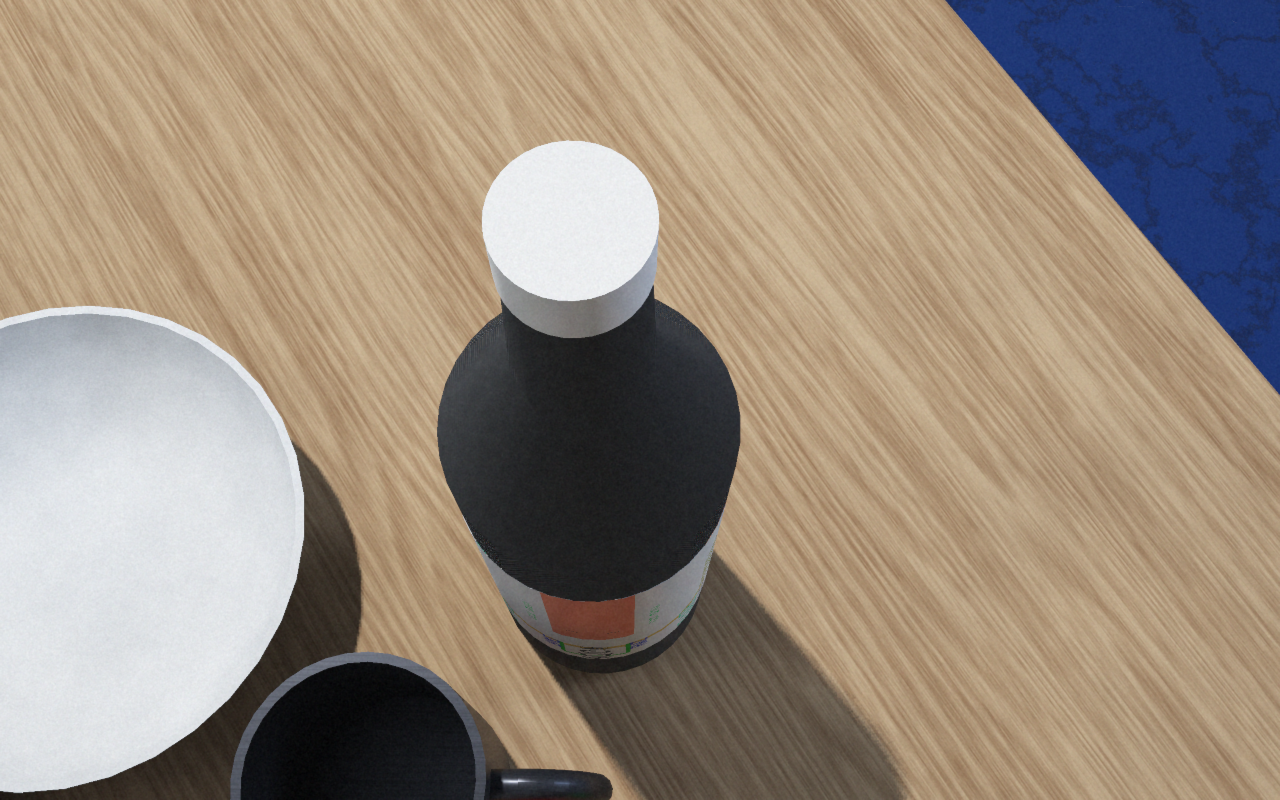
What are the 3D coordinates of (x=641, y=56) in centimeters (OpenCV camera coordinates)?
(0.1, -14.9, 58.6)

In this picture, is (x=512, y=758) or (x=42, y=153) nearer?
(x=512, y=758)

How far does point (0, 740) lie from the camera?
468 millimetres

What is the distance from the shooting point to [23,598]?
50.4 cm

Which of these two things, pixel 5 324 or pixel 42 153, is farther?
pixel 42 153

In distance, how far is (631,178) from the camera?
0.231 metres

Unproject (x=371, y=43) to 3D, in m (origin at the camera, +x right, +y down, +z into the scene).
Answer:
(-0.117, -0.155, 0.587)

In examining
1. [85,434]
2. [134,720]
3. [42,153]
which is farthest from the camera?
[42,153]

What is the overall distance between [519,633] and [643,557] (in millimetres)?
194

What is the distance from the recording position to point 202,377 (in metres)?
0.505

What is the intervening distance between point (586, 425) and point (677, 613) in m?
0.165

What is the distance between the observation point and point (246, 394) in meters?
0.493

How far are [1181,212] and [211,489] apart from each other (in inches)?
50.21

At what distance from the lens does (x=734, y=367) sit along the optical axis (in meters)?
0.541

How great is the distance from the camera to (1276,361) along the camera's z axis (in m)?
1.449

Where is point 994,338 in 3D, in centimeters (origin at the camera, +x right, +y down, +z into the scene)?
(14.3, -2.5, 54.5)

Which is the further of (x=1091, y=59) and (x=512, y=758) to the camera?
(x=1091, y=59)

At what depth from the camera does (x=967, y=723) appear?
1.629 ft

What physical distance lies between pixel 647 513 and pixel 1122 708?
0.271 meters

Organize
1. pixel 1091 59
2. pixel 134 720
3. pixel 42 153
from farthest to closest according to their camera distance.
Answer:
pixel 1091 59 → pixel 42 153 → pixel 134 720

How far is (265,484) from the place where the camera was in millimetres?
500

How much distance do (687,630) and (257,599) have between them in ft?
0.518

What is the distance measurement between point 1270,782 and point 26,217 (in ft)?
1.750
